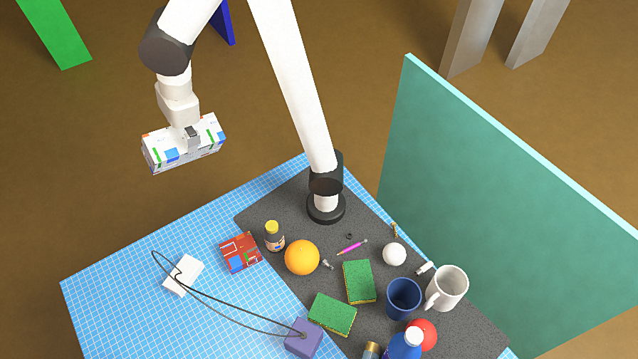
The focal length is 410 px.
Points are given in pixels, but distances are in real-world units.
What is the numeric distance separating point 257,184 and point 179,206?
34.46 inches

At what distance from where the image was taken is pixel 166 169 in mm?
908

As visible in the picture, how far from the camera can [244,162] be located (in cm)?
203.7

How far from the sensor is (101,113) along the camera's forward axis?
7.330 ft

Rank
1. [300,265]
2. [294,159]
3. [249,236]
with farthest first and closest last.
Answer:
[294,159] → [249,236] → [300,265]

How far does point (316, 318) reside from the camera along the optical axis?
91.3 centimetres

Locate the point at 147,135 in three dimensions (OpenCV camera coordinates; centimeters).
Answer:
(-34.8, -8.9, 83.0)

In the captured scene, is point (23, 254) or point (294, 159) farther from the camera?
point (23, 254)

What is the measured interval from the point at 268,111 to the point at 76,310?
4.844 ft

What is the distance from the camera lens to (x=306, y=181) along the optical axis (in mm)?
1159

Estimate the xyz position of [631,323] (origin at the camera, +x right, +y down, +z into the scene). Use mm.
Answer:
(1202, 551, 1576)

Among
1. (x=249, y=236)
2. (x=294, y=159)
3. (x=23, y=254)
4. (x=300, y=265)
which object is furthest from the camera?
(x=23, y=254)

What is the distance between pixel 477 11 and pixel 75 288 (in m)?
2.06

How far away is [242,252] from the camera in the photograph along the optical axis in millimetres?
1003

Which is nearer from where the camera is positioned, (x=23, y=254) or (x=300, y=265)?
(x=300, y=265)

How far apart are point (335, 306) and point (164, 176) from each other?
1357mm

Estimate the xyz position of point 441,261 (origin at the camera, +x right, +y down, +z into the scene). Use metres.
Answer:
(0.478, 0.319, 1.606)

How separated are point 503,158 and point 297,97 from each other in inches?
24.41

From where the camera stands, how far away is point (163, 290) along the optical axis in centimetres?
98.2

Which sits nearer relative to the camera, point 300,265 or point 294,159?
point 300,265

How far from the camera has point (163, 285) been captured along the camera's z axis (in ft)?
3.16

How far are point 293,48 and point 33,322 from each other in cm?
161.0

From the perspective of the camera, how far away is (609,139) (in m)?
2.11
